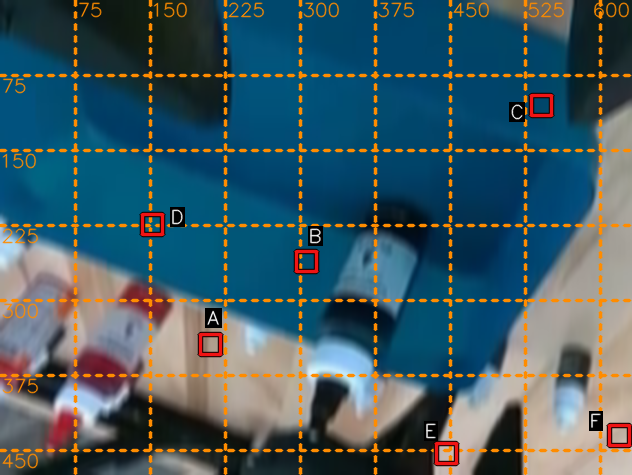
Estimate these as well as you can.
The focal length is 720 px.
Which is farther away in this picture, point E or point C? point E
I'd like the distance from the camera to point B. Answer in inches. 15.8
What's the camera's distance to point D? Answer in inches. 16.0
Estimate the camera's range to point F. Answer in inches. 18.7
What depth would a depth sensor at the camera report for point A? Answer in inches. 23.4
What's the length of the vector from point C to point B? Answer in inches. 7.6
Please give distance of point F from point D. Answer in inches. 13.2
